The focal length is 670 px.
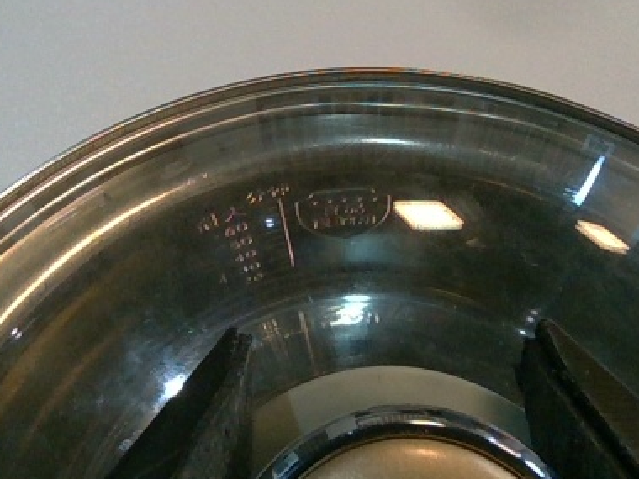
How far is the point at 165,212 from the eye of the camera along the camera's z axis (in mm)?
186

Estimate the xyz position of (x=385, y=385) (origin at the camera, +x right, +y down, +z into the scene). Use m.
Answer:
(0.009, 0.020, 0.092)

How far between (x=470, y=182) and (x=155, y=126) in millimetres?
88

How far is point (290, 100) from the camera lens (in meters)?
0.188

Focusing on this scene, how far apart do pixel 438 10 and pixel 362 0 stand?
1.80 inches

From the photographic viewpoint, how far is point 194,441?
7.3 centimetres

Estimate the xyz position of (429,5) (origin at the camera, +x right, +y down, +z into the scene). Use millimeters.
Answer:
(66, -139, 392)

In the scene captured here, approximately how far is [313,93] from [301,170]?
0.073 feet

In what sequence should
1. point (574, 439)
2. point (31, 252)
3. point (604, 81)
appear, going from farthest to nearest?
point (604, 81), point (31, 252), point (574, 439)

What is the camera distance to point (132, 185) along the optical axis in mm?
183

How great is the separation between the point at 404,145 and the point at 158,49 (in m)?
0.247

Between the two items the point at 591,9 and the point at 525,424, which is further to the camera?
the point at 591,9

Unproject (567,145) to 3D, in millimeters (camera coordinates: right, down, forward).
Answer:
(68, -26, 182)

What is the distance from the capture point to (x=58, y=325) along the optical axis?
178 millimetres

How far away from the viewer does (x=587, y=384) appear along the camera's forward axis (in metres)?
0.082

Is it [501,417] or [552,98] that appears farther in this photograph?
[552,98]

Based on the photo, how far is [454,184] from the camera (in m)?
0.186

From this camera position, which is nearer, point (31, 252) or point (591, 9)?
point (31, 252)

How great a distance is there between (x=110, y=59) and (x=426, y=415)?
1.167 ft

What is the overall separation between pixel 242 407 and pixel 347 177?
0.369 feet

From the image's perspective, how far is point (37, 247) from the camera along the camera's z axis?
0.173 meters

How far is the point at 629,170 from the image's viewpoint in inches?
6.98

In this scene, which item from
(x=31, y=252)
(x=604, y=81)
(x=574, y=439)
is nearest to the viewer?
(x=574, y=439)
